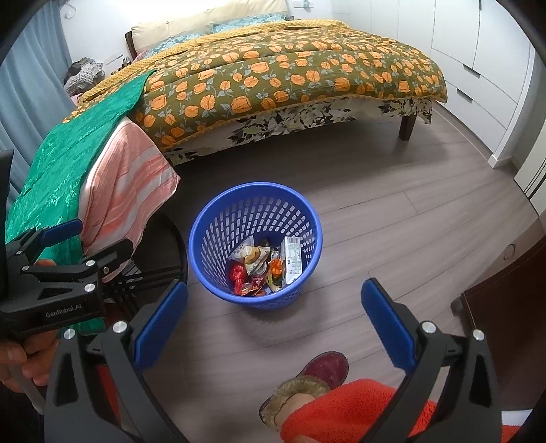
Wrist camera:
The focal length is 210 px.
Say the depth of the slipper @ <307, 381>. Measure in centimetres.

approx. 34.4 cm

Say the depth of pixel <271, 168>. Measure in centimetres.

approx. 82.4 cm

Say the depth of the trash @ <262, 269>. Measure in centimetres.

approx. 54.2 cm

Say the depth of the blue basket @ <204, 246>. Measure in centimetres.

approx. 42.9 cm

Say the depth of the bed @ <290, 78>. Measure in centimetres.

approx. 46.3 cm

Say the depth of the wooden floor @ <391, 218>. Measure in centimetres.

approx. 65.0 cm

